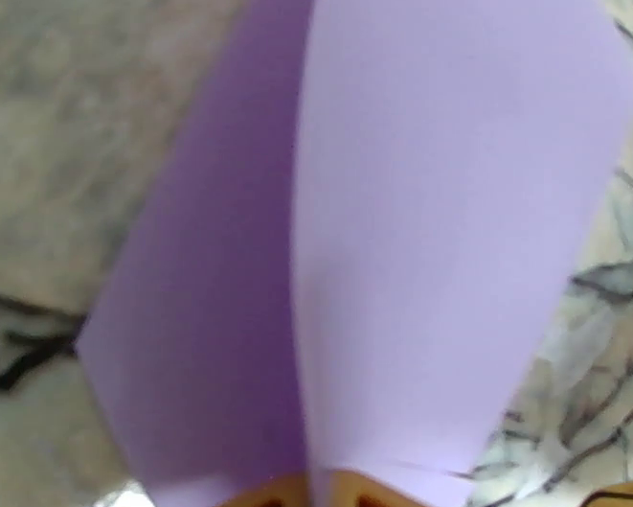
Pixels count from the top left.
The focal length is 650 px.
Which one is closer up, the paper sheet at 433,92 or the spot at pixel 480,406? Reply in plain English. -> The paper sheet at 433,92 is closer to the camera.
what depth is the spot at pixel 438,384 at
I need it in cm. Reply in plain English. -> Estimated at 13.2cm.
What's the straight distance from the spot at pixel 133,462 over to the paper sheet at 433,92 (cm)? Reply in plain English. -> Around 8.4cm, point to point.
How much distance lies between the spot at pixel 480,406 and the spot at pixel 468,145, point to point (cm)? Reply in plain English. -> Roughly 6.1cm in a straight line.
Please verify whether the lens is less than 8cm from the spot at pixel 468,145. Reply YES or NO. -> NO
